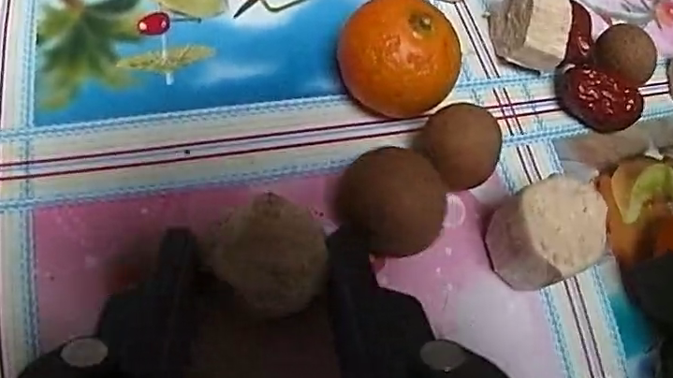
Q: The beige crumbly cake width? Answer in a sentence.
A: The breadth of the beige crumbly cake is about 0.9 in.
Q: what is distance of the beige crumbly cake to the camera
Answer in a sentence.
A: Relative to the camera, the beige crumbly cake sits at a depth of 4.2 in.
